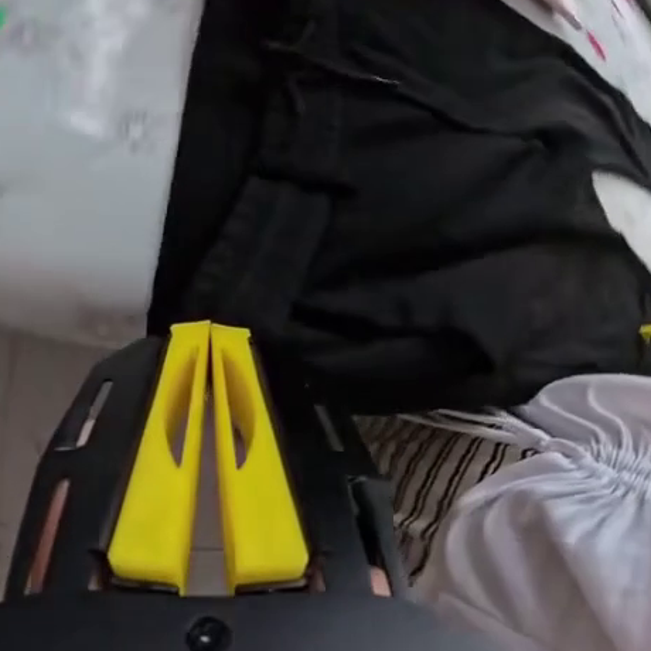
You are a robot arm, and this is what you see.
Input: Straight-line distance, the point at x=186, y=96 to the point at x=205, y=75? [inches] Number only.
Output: 1.1
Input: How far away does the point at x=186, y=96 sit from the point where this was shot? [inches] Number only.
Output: 9.7
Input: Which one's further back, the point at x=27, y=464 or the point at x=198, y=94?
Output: point at x=27, y=464
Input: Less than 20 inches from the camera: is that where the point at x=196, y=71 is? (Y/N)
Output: Y
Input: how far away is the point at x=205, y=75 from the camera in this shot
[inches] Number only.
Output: 10.1
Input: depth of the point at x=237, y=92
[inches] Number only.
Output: 10.5
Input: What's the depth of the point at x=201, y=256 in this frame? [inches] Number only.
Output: 9.8
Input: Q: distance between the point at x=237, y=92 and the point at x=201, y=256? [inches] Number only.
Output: 5.3
